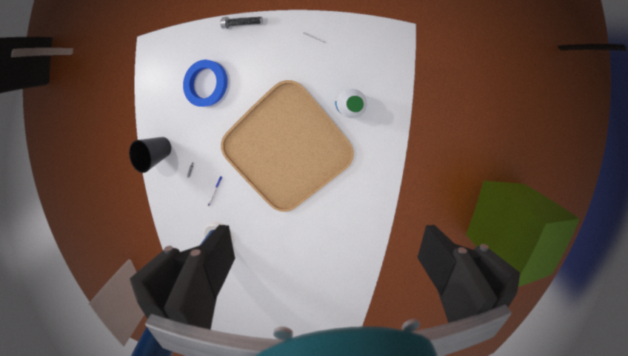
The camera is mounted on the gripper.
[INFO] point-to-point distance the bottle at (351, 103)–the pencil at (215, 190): 41.5 centimetres
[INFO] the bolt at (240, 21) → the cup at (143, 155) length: 41.9 centimetres
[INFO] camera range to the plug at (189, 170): 54.6 centimetres
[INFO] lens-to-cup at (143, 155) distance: 48.4 centimetres
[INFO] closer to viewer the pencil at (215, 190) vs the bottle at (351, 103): the bottle
